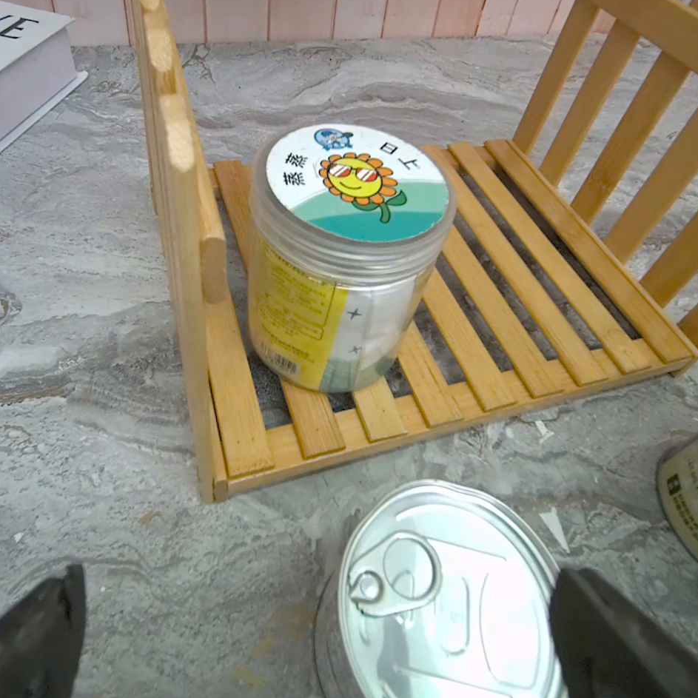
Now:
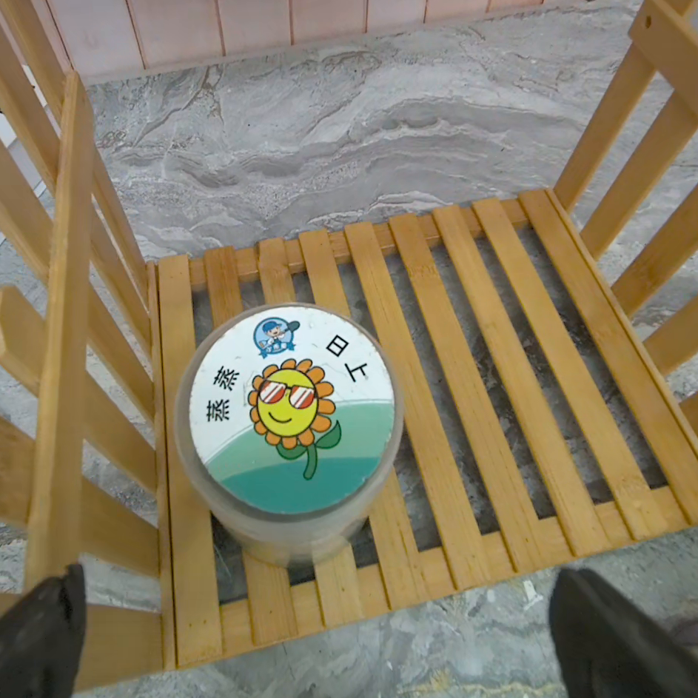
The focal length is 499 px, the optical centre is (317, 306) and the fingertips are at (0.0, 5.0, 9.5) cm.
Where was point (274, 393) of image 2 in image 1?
[341, 171]
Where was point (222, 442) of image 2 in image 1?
[302, 198]
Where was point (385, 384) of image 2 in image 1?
[435, 172]
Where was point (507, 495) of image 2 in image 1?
[516, 342]
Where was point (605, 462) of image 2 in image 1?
[592, 320]
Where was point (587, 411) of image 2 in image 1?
[570, 286]
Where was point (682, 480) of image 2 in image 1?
[652, 332]
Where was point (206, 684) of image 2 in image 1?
[249, 515]
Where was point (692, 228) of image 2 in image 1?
[638, 125]
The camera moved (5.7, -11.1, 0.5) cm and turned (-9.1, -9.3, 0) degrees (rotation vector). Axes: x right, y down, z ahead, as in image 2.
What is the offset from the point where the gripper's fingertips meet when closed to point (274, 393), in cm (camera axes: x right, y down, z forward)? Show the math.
In image 1: (341, 171)
Lens distortion: small
Without the rotation = (341, 171) rotated by (9.1, 9.3, 0) degrees = (428, 77)
Disparity in y = 77 − 393 = -316 px
Pixels from centre = 77 − 306 = -229 px
Depth = (focal length × move down − pixels from centre × move ahead) ÷ disparity = (499 × (-11.1) − (-229) × 0.5) ÷ (-316) = (-5538.9 − (-114.5)) ÷ (-316) = -5424.4 ÷ (-316) = 17.2 cm
Right of the camera ≈ -1.5 cm
Down from the camera ≈ 2.8 cm
Offset = (right, down, depth) − fingertips = (-1.5, 2.8, 17.2) − (0.0, 5.0, 9.5) = (-1.5, -2.2, 7.7) cm
Between the fingers? no
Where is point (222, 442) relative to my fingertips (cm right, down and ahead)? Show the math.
In image 1: (302, 198)
Lens distortion: small
Without the rotation = (302, 198) rotated by (9.1, 9.3, 0) degrees = (385, 110)
Disparity in y = 110 − 442 = -332 px
Pixels from centre = 110 − 306 = -196 px
Depth = (focal length × move down − pixels from centre × move ahead) ÷ disparity = (499 × (-11.1) − (-196) × 0.5) ÷ (-332) = (-5538.9 − (-98)) ÷ (-332) = -5440.9 ÷ (-332) = 16.4 cm
Right of the camera ≈ -3.1 cm
Down from the camera ≈ 4.2 cm
Offset = (right, down, depth) − fingertips = (-3.1, 4.2, 16.4) − (0.0, 5.0, 9.5) = (-3.1, -0.8, 6.9) cm
Between the fingers? no
